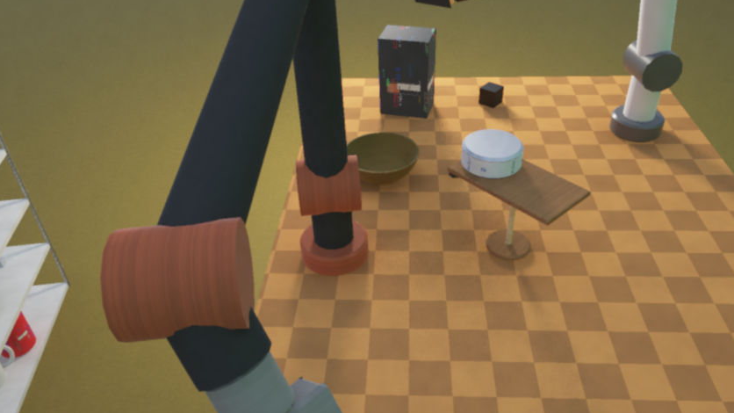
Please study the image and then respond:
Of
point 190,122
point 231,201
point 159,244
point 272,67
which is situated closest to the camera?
point 159,244

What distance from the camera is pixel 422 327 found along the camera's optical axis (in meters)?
0.788

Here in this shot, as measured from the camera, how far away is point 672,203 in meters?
0.974

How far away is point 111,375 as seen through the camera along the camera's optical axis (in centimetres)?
156.8

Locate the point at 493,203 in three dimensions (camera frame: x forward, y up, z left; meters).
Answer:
(0.994, 0.005, -0.210)

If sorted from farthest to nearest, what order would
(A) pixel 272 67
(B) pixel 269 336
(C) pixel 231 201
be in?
(B) pixel 269 336 → (A) pixel 272 67 → (C) pixel 231 201

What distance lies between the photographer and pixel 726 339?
0.751 metres

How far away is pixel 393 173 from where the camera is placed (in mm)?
998

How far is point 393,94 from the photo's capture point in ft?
3.992

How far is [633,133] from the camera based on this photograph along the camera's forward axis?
111.5 centimetres

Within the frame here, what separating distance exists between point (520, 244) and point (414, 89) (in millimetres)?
437

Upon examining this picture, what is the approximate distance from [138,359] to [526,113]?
1166 mm

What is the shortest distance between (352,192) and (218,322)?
0.427 m

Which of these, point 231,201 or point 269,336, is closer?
point 231,201

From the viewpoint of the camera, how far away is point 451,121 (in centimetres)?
121.6

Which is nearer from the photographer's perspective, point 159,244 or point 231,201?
point 159,244

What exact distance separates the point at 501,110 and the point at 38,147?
207.4 cm

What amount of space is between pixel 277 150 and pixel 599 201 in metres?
1.628

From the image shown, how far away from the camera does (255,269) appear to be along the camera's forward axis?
1868 millimetres

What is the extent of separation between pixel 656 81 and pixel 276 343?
791 millimetres

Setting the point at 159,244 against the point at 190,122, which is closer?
the point at 159,244

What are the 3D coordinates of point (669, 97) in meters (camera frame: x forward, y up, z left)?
(1.263, 0.231, -0.638)

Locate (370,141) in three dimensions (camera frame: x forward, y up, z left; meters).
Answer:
(1.099, 0.119, -0.007)
